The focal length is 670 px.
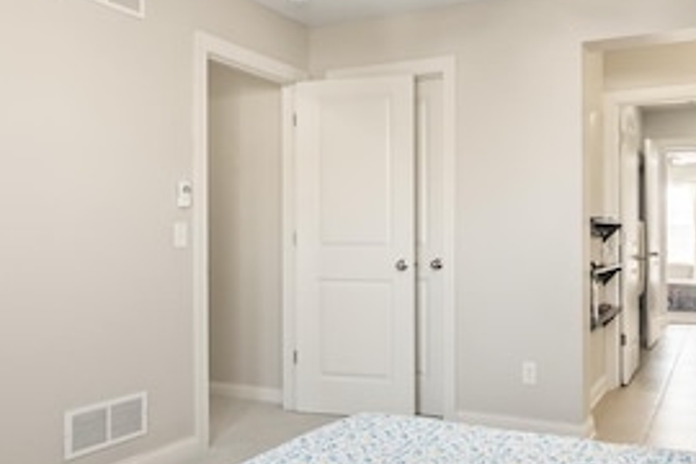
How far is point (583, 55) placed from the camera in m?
3.45

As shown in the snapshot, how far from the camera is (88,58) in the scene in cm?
304

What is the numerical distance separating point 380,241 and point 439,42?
1221 millimetres

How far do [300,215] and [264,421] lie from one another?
1252 millimetres

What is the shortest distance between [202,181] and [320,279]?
105 cm

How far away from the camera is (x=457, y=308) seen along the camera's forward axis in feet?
12.5

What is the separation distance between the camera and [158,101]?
11.0 ft

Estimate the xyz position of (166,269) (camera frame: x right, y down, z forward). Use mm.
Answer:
(-839, 177, 3413)

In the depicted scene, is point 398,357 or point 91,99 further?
point 398,357

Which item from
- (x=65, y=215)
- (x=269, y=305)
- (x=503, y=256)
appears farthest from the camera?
(x=269, y=305)

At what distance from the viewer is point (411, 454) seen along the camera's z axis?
5.02 ft

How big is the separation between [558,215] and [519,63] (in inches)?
34.3

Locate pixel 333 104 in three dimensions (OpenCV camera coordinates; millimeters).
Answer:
(-54, -786, 4183)

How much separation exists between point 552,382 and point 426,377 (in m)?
0.84

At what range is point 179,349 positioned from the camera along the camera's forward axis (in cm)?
348

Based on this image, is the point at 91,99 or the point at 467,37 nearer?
the point at 91,99

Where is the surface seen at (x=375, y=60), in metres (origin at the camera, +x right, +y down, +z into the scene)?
(0.20, -1.05, 4.13)

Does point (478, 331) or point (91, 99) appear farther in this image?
point (478, 331)

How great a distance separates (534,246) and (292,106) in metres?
1.76

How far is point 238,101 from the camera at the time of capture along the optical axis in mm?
4695

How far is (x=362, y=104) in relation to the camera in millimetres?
4098

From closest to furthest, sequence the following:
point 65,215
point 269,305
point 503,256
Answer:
point 65,215 < point 503,256 < point 269,305

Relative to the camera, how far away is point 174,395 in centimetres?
346
